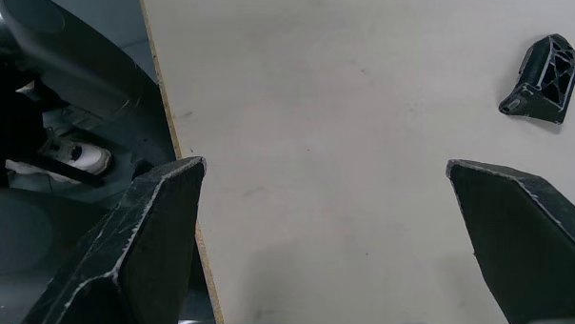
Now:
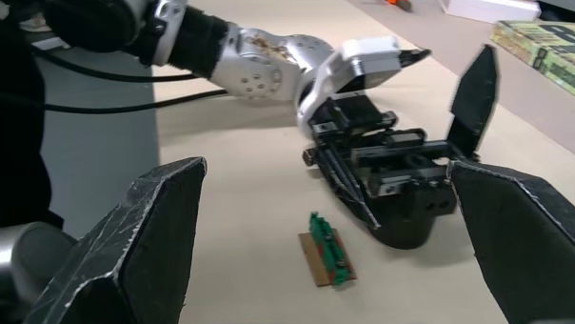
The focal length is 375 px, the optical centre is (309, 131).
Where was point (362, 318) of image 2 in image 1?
[319, 7]
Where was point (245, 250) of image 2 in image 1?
out of view
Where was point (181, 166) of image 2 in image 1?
on the gripper
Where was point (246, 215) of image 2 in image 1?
out of view
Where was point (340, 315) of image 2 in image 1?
[298, 6]
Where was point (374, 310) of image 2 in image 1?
[331, 2]
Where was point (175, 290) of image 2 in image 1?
on the gripper
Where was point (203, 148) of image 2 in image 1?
out of view
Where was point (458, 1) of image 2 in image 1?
out of view
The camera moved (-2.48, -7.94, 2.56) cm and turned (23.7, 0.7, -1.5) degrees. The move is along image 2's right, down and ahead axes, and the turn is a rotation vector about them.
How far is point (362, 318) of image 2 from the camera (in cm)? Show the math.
Match in image 1: (319, 7)
Lens distortion: small
Without the rotation = (319, 7) rotated by (-23.7, -0.7, 1.5) degrees = (315, 167)
Shift in y = 167 - 318 = -151 px
Pixels from centre = 167 - 131 = 36 px
Depth = (focal length · move down - pixels from centre · move ahead) / shift = (375 · (-7.94) - 36 · 2.56) / (-151) = (-2977.5 - 92.16) / (-151) = -3069.66 / (-151) = 20.3 cm
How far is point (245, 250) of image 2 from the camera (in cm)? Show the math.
Match in image 1: out of view, so can't triangulate
Depth ≈ 23.2 cm
